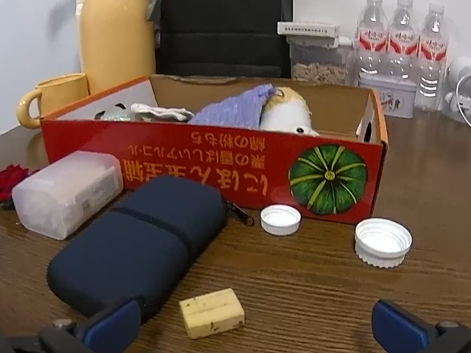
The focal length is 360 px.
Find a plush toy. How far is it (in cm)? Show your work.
Location: (290, 110)
Edges: (264, 107), (310, 112)
Span in pixels = sqrt((310 - 264)^2 + (112 - 107)^2) = 46 px
Physical span: about 4.6 cm
Depth = focal length * physical span / span in pixels = 360 * 4.6 / 46 = 36.0 cm
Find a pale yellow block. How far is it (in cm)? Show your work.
Location: (212, 313)
Edges: (183, 321), (242, 306)
Span in pixels = sqrt((242 - 183)^2 + (321 - 306)^2) = 61 px
Physical span: about 3.2 cm
Depth = focal length * physical span / span in pixels = 360 * 3.2 / 61 = 18.9 cm
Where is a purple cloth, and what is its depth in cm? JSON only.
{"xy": [233, 107], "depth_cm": 37.1}
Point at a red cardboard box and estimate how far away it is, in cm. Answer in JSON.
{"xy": [208, 169], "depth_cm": 28.5}
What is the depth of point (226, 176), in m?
0.284
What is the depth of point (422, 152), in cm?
43.7
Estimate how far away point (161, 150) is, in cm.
28.6
